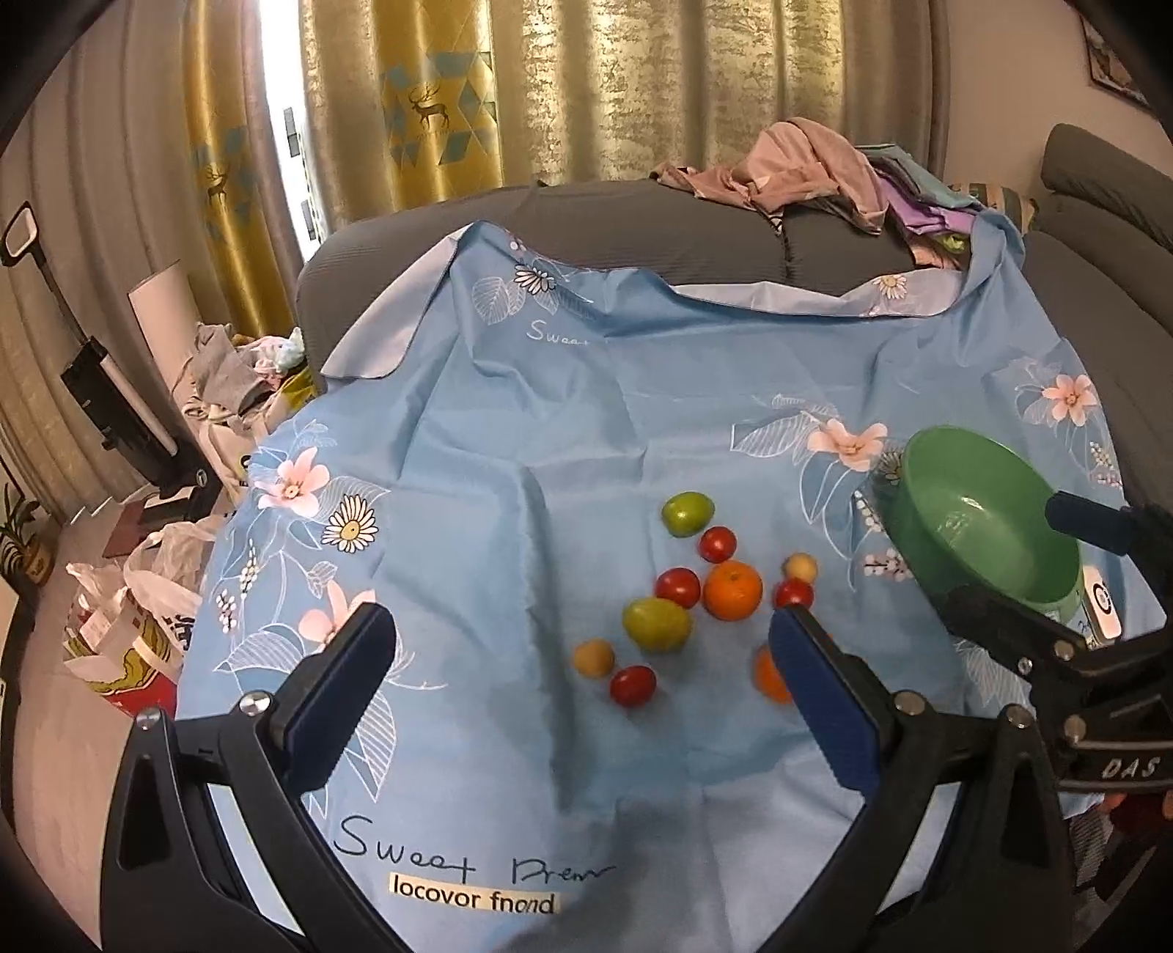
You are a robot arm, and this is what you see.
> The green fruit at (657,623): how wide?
~1.7 inches
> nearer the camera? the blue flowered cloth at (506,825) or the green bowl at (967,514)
the blue flowered cloth
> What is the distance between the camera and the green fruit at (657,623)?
~10.6 inches
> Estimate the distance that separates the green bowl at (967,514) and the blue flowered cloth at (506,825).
~18.3 inches
